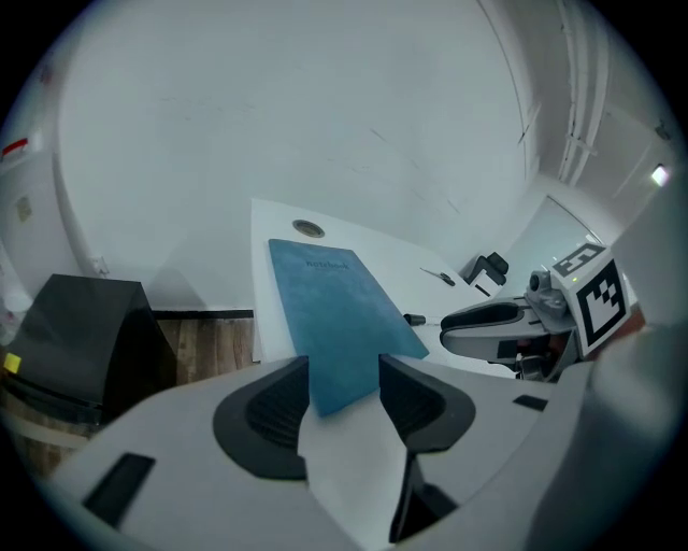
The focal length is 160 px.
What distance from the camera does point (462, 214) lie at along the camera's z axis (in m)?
1.056

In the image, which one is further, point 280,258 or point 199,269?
point 199,269

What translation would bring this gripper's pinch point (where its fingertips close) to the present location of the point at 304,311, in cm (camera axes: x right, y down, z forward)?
(-4.5, -2.1, 3.9)

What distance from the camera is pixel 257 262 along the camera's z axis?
177mm

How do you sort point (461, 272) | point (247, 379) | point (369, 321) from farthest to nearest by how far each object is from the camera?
point (461, 272) → point (369, 321) → point (247, 379)

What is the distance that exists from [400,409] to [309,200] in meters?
0.634

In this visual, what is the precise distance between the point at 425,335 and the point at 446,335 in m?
0.073

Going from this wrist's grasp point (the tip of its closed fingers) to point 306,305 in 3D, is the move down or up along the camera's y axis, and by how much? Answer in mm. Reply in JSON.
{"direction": "up", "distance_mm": 26}

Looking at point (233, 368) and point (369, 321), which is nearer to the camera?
point (369, 321)

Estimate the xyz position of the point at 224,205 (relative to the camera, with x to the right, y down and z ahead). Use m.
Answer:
(-0.398, -0.239, 0.442)

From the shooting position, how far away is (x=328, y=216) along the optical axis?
1.377 ft

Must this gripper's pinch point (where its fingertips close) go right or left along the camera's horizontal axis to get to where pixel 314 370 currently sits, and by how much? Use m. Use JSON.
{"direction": "left", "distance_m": 0.031}

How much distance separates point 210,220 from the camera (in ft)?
1.477

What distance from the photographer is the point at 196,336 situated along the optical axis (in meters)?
0.632

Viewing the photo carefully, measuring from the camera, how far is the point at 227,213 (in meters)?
0.467

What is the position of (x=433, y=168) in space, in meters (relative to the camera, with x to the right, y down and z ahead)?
(0.457, -0.554, 0.677)

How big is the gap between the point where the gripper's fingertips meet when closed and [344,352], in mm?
28

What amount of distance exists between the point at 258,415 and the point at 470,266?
2634 millimetres

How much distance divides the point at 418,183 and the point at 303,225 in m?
0.714

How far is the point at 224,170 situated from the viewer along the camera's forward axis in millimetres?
374

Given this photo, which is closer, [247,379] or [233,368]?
[247,379]

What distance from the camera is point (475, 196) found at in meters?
0.977

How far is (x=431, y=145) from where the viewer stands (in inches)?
22.85

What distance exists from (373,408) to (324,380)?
5.0cm

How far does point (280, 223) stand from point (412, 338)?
0.279 metres

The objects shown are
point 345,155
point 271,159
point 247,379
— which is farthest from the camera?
point 345,155

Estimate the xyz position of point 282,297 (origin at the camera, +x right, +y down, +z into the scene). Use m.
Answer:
(-0.060, 0.020, 0.150)
